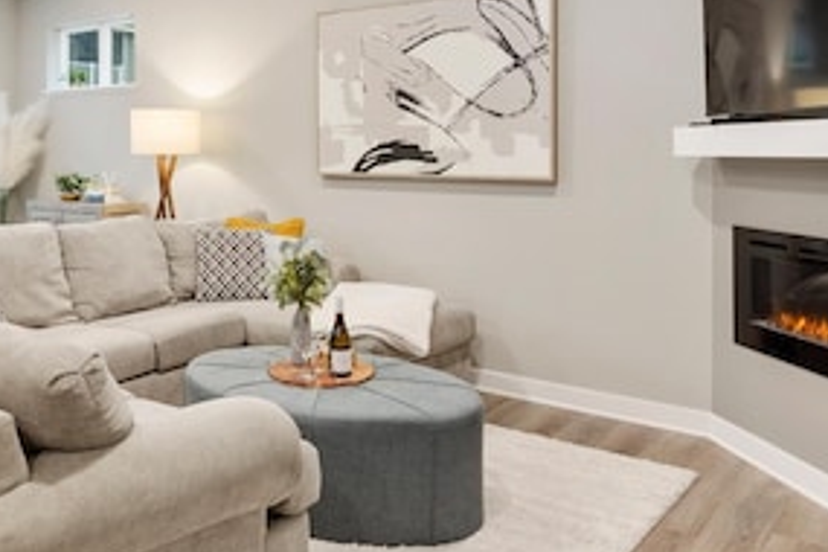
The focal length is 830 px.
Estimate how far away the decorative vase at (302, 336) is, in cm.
308.0
